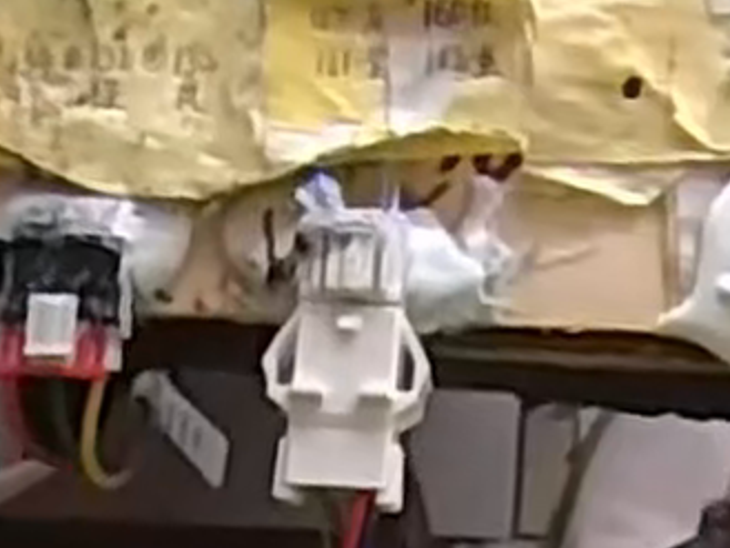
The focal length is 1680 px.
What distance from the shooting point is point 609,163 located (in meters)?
0.29

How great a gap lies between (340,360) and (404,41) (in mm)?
60

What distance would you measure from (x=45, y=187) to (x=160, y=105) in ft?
0.08

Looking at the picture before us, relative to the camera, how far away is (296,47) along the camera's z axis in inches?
11.69

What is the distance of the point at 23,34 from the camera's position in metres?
0.30

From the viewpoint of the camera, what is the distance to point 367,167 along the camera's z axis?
0.946 ft

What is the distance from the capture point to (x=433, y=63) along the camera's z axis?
0.29m

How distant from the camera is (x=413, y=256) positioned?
281mm

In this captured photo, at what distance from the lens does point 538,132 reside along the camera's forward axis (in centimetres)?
29.4

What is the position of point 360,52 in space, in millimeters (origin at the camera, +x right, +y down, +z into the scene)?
(-1, -39, 295)

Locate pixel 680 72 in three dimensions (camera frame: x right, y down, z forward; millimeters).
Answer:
(56, -36, 295)

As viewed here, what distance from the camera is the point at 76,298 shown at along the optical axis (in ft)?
0.93

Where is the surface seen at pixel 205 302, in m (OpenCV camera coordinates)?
(-0.027, 0.005, 0.293)

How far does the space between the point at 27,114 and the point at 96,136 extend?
1.3cm

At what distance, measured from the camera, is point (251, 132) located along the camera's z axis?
0.29m

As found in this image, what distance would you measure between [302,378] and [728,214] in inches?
3.16

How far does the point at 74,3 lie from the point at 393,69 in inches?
2.33

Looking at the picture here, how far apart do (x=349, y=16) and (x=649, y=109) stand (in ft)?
0.18
